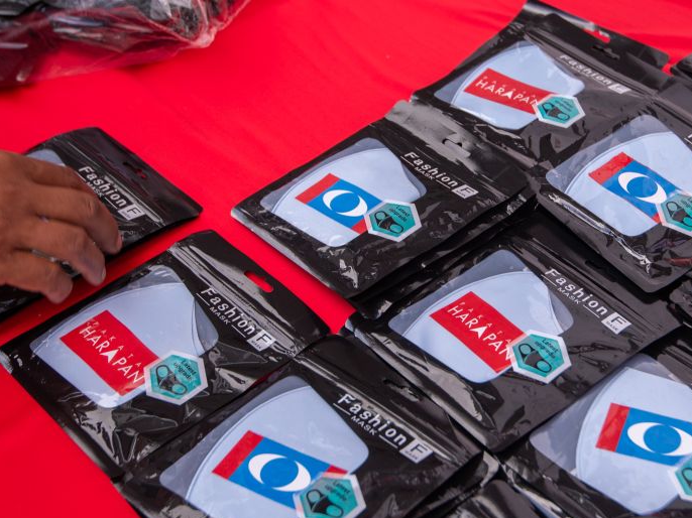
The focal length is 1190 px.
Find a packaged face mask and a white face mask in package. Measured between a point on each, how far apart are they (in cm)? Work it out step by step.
Packaged face mask: at (299, 480), depth ≈ 64.9 cm
White face mask in package: at (265, 461), depth ≈ 66.0 cm
Difference in the image plane ≈ 2.1 cm
Depth difference = 66.0 − 64.9 = 1.1 cm
Straight-line distance = √(difference in the image plane² + depth difference²) = √(2.1² + 1.1²) = 2.4 cm
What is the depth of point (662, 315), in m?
0.729
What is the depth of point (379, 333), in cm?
72.6
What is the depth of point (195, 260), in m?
0.762
